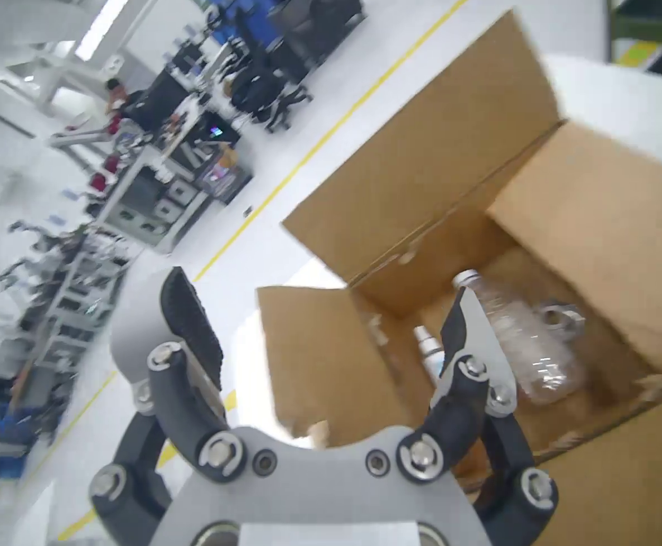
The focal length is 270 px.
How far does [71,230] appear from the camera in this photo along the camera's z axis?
450.1 cm

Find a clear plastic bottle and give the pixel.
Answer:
[512, 341]

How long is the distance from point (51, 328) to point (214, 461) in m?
5.531

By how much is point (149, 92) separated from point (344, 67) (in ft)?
6.444

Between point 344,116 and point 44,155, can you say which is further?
point 44,155

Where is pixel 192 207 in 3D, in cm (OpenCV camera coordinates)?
(-161.9, -76.4, 305.3)

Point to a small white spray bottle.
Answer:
(429,347)

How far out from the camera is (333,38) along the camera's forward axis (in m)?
2.707

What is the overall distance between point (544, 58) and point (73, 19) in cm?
756.9

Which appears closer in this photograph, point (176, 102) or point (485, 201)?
point (485, 201)

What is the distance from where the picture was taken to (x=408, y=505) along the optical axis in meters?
0.050

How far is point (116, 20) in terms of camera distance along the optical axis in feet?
14.030

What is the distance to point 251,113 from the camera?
8.693 ft

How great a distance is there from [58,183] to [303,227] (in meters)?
6.430

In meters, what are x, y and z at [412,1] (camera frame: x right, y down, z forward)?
(0.736, -2.436, 2.238)

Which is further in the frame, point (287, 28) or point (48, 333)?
point (48, 333)

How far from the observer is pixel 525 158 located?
285 millimetres

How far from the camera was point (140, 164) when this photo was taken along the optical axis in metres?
2.652

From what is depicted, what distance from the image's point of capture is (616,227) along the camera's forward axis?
0.731 ft
